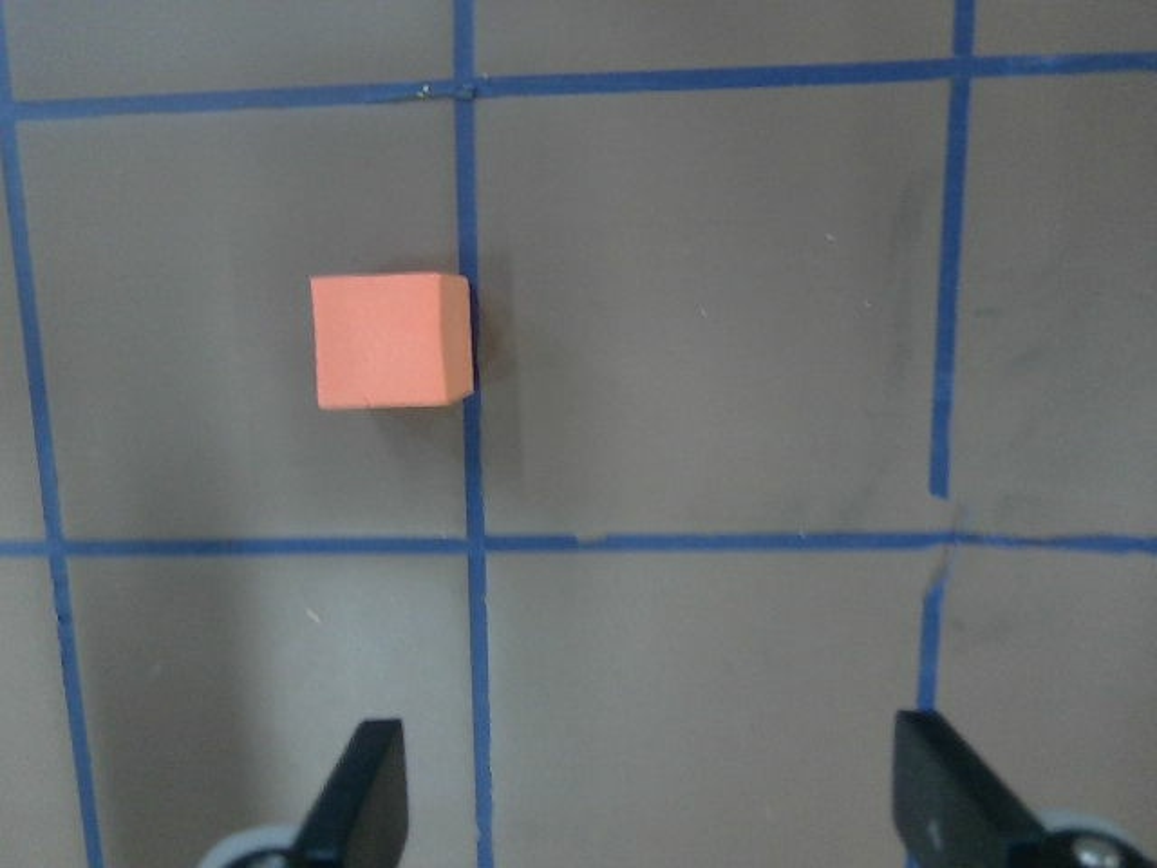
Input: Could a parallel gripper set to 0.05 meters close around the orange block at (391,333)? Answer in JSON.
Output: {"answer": false}
